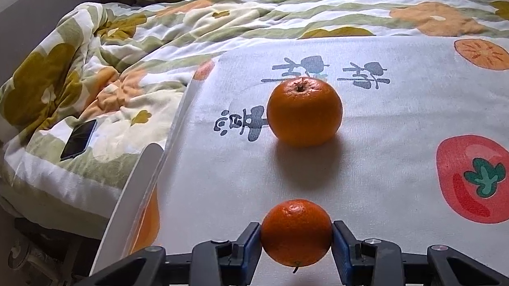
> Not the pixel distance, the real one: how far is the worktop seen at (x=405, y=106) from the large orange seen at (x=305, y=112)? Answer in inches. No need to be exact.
4 in
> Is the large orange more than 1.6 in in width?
Yes
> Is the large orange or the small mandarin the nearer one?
The small mandarin
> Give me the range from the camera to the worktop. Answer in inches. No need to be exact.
10 in
